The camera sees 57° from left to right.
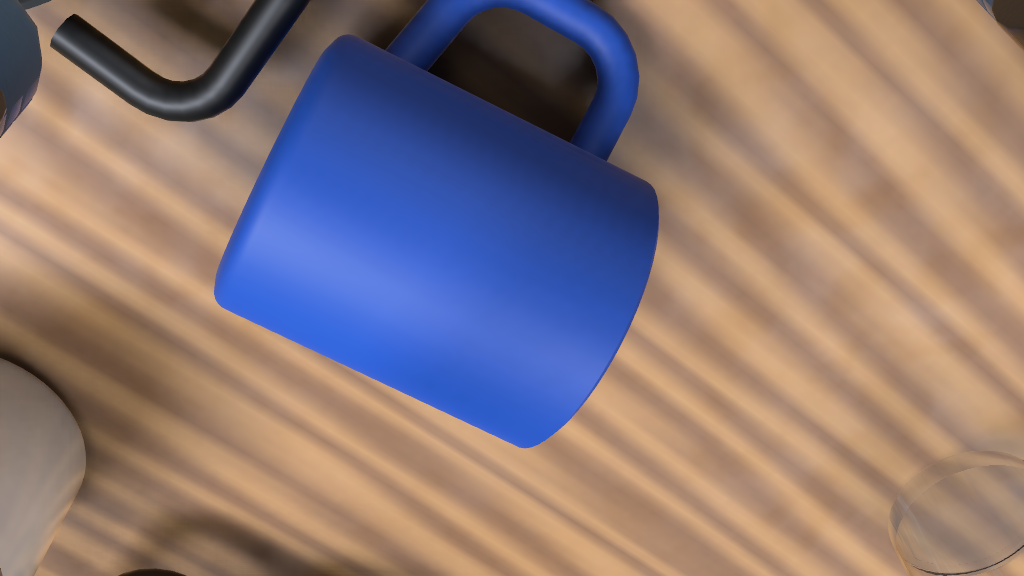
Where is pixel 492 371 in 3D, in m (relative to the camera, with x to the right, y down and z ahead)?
(-0.004, 0.019, 0.212)

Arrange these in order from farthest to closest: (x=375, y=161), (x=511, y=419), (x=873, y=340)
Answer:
1. (x=873, y=340)
2. (x=511, y=419)
3. (x=375, y=161)

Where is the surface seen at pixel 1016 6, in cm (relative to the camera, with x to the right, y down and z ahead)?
(4.7, -2.6, 8.8)

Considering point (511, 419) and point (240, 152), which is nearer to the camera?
point (511, 419)

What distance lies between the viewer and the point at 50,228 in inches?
10.70

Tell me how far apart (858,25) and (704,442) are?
0.457ft

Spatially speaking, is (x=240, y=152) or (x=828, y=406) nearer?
(x=240, y=152)

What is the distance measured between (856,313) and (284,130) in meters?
0.186

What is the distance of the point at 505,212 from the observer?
0.672ft

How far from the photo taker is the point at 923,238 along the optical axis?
0.925ft

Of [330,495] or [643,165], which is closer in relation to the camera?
[643,165]

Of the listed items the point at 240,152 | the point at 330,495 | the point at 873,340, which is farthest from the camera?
the point at 330,495

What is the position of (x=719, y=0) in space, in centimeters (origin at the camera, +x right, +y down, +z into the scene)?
(5.4, -7.5, 24.8)

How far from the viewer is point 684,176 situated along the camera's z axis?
0.887 feet

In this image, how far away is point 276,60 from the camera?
25.1cm

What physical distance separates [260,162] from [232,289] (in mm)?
68

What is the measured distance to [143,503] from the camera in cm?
31.9

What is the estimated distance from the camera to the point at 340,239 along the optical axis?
197 mm

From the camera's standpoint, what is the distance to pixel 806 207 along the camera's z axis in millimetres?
276

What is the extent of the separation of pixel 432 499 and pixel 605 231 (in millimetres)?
147

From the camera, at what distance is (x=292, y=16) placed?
21.8cm

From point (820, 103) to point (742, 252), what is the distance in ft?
0.158
